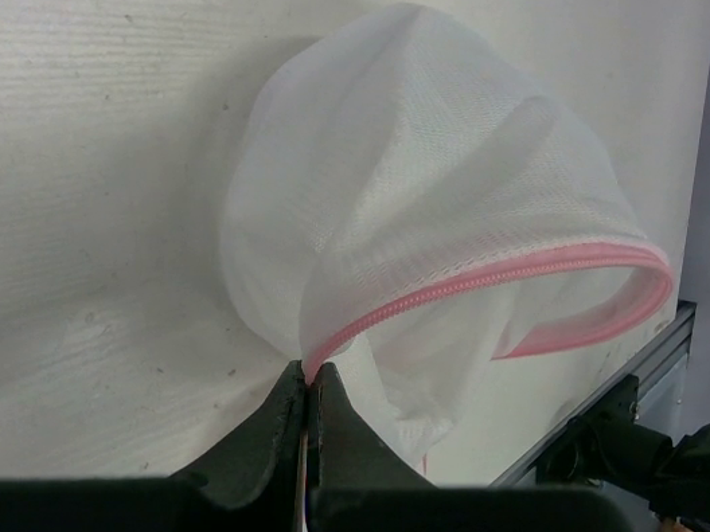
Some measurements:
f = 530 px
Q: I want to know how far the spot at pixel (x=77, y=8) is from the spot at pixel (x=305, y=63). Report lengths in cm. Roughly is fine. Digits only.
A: 8
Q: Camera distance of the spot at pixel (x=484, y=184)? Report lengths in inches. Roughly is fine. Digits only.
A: 5
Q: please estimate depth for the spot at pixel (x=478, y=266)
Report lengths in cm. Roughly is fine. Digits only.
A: 11
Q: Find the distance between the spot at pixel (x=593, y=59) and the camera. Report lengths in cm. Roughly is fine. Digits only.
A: 40
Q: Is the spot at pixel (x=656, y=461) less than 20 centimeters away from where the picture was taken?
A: no
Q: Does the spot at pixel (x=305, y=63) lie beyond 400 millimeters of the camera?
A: no
